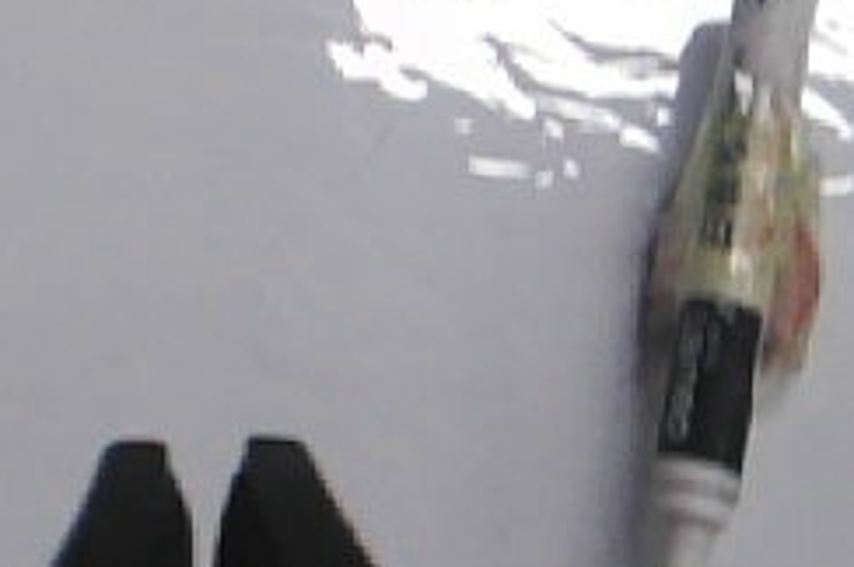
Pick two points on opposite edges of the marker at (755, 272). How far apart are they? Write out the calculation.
Real size ≈ 2.9 cm
Edges: (655, 271), (816, 274)
Size in the image = √((816 − 655)² + (274 − 271)²) = 161 px
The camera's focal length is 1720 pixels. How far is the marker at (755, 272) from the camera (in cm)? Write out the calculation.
Distance = focal length × real size ÷ size in the image = 1720 × 2.9 ÷ 161 = 31.0 cm
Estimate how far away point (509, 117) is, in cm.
33.9
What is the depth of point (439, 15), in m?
0.348
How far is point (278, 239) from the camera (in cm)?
32.7
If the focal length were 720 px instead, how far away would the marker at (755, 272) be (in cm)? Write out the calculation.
Distance = focal length × real size ÷ size in the image = 720 × 2.9 ÷ 161 = 13.0 cm
